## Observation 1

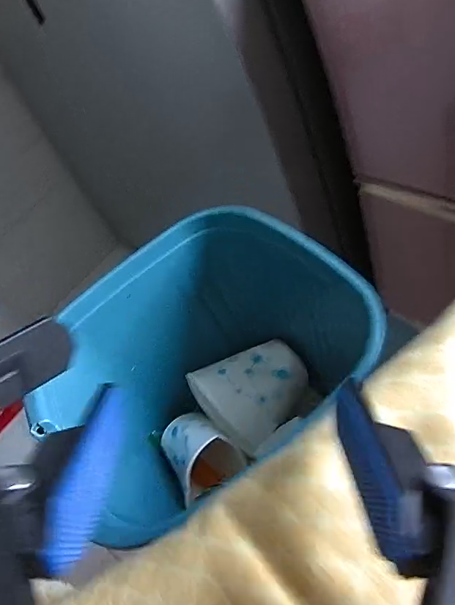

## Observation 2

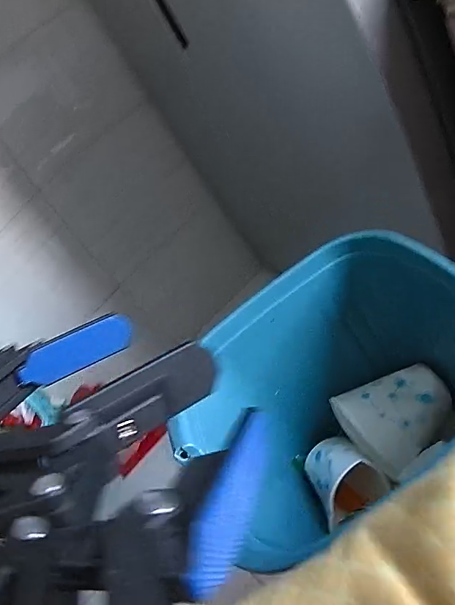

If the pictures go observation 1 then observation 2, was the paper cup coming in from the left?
yes
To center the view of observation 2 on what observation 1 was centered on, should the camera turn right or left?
right
